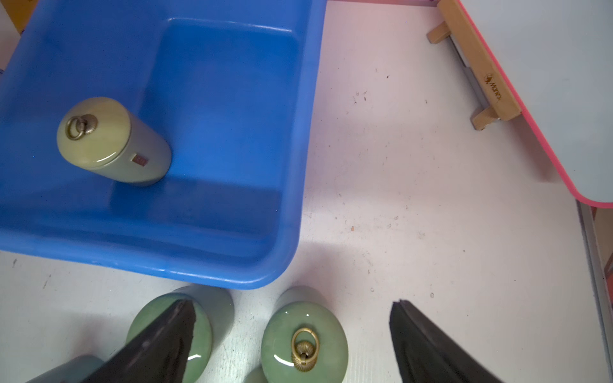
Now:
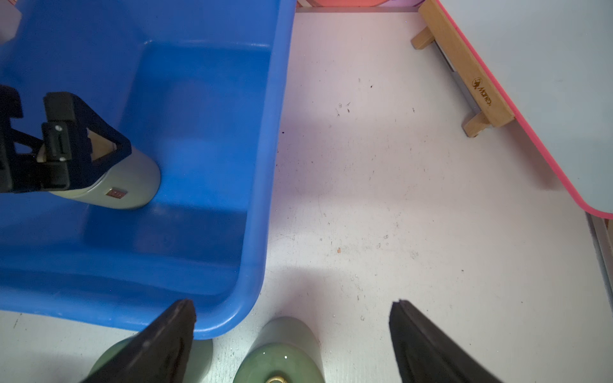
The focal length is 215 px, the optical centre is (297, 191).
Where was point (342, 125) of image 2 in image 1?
[358, 112]
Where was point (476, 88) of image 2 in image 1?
[488, 83]
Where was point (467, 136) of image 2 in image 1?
[475, 129]
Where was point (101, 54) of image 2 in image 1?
[126, 28]
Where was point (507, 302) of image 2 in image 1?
[501, 280]
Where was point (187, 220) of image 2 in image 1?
[210, 194]
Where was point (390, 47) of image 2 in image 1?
[407, 40]
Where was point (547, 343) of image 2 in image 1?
[534, 316]
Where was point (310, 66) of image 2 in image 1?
[329, 53]
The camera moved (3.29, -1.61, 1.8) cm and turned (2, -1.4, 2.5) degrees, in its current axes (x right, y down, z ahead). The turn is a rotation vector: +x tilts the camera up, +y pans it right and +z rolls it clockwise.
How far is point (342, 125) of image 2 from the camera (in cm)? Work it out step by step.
Match in image 1: (358, 112)
Lens distortion: small
With the camera's turn undone = (358, 112) rotated by (-2, 1.4, -2.5) degrees = (360, 117)
Shift in x = 360 - 342 = 18 px
Pixels from centre = 360 - 297 = 63 px
Depth = (focal length * move right - pixels from centre * move ahead) / shift = (215 * 3.29 - 63 * 1.8) / 18 = (707.35 - 113.4) / 18 = 593.95 / 18 = 33.0 cm
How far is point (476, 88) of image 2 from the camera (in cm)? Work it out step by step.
Match in image 1: (488, 83)
Lens distortion: small, but non-square pixels can throw off triangulation
Depth ~ 27.1 cm
